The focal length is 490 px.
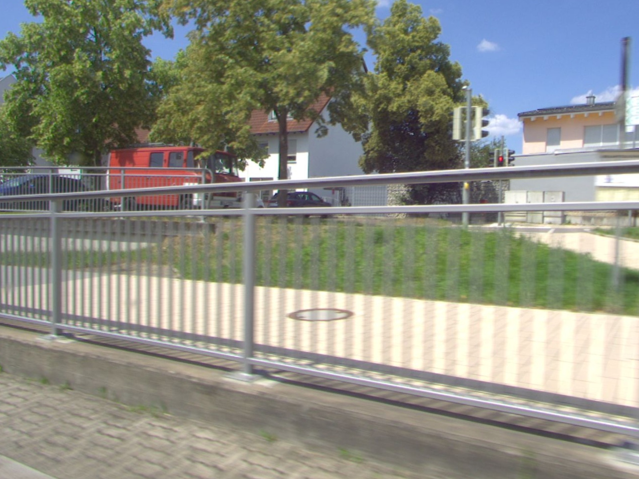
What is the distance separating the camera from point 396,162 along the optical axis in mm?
23960

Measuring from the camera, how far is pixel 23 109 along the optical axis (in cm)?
1973

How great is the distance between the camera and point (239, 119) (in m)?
12.2

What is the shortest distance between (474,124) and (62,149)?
1396 cm

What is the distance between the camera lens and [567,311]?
5467mm

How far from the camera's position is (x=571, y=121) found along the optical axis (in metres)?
28.3

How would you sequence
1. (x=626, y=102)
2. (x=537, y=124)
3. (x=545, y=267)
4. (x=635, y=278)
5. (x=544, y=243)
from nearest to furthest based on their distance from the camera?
(x=626, y=102) < (x=635, y=278) < (x=545, y=267) < (x=544, y=243) < (x=537, y=124)

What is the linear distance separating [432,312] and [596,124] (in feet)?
90.2

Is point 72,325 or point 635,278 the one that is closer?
point 72,325

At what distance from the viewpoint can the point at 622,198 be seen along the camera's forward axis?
5.57m

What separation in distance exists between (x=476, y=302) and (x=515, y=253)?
173 cm

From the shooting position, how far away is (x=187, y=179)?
16.0m

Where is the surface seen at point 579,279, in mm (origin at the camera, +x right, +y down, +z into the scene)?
(3428, 508, 6106)

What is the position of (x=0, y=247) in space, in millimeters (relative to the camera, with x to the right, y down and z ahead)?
(-3252, 79, 5513)

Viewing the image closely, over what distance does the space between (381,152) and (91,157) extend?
11.8m

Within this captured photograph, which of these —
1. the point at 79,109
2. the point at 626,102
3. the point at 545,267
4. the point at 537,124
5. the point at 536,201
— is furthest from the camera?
the point at 537,124

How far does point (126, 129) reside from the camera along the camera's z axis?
19.1m

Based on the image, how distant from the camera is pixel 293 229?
11.7m

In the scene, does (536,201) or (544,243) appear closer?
(544,243)

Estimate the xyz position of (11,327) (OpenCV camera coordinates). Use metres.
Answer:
(-3.20, 0.88, 5.60)

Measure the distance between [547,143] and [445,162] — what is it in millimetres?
11459

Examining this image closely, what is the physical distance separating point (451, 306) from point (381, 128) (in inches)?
644
